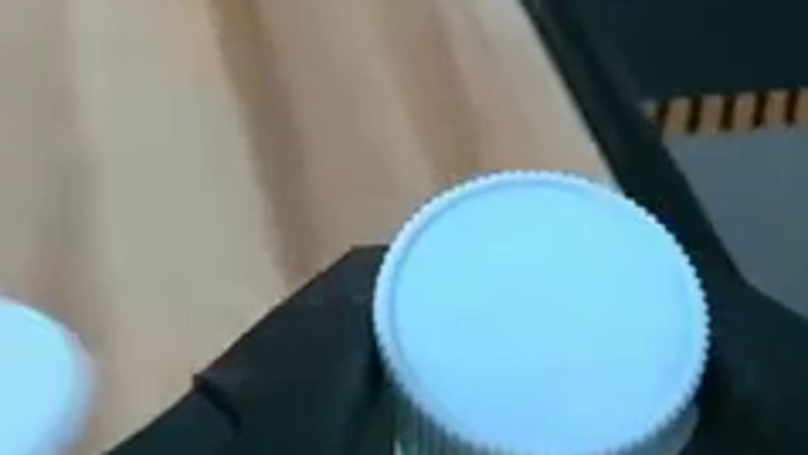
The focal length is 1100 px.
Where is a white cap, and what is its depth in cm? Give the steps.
Pixel: (541, 317)
Edges: (378, 339), (707, 339)
Span in the image = 707 − 378 = 329 px
True span ≈ 2.6 cm
Depth = focal length × true span ÷ span in the image = 1100 × 2.6 ÷ 329 = 8.7 cm
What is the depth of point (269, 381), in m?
0.074
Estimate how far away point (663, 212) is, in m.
0.285
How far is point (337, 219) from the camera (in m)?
0.257
